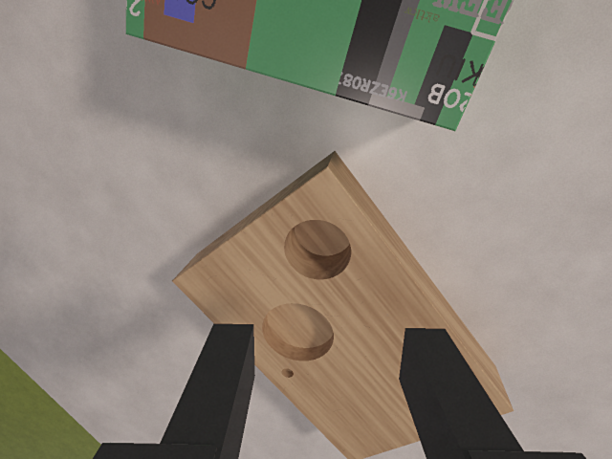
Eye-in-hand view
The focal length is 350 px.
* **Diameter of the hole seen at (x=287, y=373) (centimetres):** 0.9
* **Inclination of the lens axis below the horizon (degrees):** 63
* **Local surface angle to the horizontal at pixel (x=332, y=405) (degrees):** 0
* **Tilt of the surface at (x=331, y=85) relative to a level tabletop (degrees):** 0
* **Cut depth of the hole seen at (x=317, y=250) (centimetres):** 3.0
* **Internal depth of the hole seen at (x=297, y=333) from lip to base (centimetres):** 1.2
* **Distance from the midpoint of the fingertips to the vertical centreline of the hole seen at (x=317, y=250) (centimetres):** 2.1
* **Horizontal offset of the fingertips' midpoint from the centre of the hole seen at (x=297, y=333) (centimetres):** 8.1
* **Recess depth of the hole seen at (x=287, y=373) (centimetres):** 0.6
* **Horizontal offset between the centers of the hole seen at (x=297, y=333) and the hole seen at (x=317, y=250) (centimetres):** 6.4
